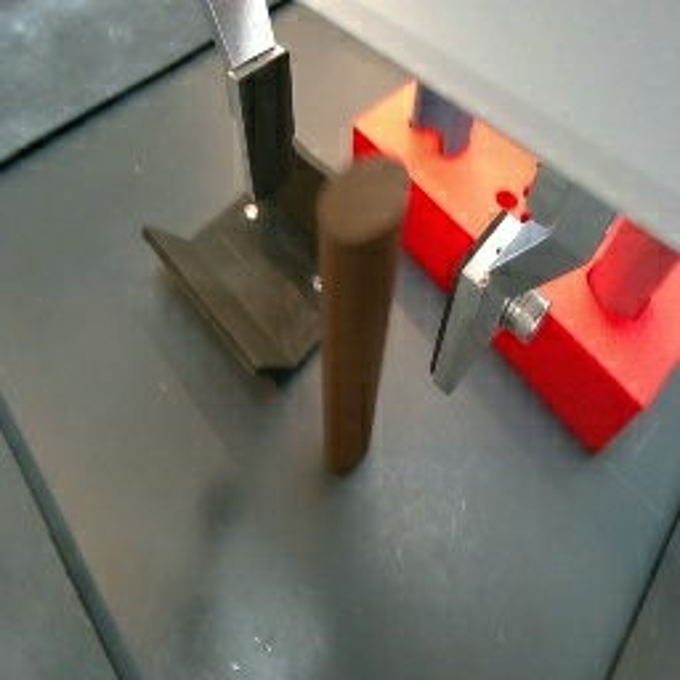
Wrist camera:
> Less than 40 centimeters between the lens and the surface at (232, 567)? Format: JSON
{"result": true}
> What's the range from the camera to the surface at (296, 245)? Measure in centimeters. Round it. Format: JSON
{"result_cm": 31}
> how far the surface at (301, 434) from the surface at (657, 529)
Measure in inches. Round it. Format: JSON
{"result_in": 8}
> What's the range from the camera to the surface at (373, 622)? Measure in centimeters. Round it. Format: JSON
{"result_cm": 21}
